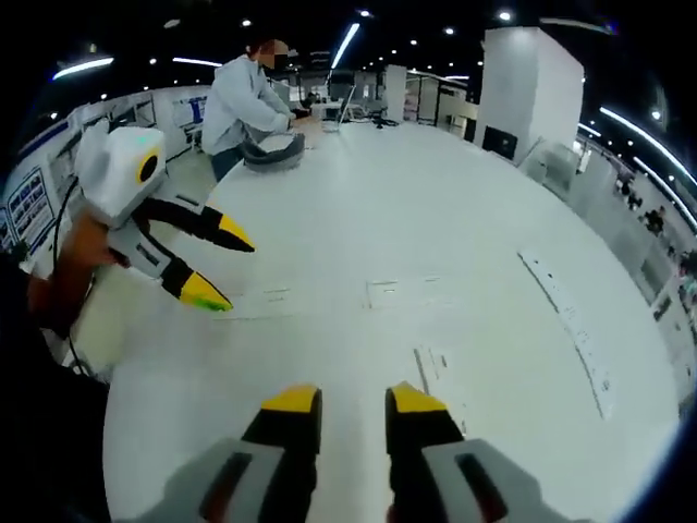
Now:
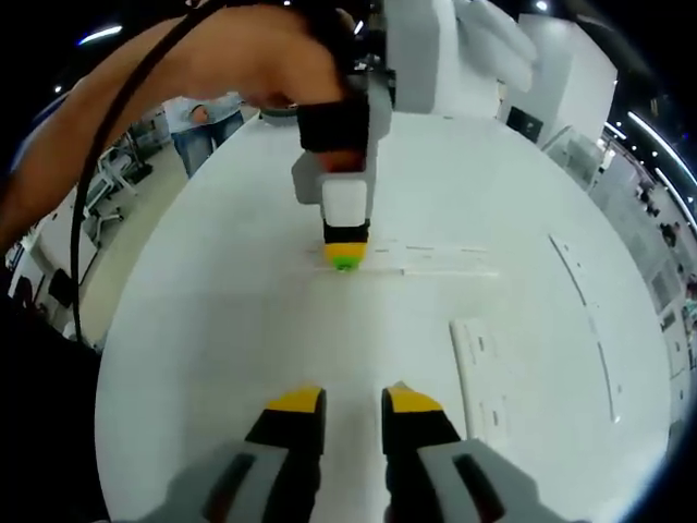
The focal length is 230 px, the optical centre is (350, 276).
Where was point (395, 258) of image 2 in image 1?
[361, 295]
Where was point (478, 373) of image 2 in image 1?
[442, 388]
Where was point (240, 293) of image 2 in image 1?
[231, 331]
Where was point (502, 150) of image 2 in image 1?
[474, 173]
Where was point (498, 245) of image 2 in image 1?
[462, 270]
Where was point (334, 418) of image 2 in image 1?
hidden
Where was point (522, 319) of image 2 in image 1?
[487, 336]
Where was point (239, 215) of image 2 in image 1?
[227, 262]
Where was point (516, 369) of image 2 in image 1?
[482, 382]
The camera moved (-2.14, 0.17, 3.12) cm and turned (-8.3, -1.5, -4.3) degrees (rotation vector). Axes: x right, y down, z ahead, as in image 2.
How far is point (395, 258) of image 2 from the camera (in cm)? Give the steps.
Match in image 1: (361, 295)
Lens distortion: small
With the camera's turn undone = (361, 295) rotated by (8.3, 1.5, 4.3) degrees = (367, 263)
Shift in x = 367 - 395 = -28 px
Pixels from centre = 367 - 350 = 17 px
Depth = (focal length * move right - pixels from centre * move ahead) / shift = (230 * (-2.14) - 17 * 3.12) / (-28) = (-492.2 - 53.04) / (-28) = -545.24 / (-28) = 19.5 cm
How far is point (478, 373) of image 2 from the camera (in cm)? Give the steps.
Match in image 1: (442, 388)
Lens distortion: too large to triangulate
Depth by eye ~ 14.0 cm
